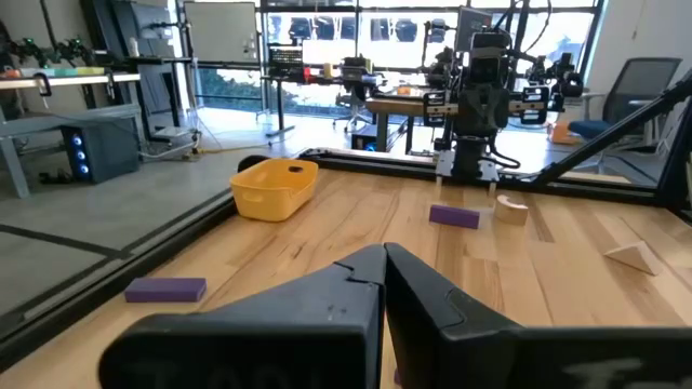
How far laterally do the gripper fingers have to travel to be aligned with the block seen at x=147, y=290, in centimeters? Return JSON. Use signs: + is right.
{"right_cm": -22.0}
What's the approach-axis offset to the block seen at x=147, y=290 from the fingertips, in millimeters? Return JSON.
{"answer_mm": 209}
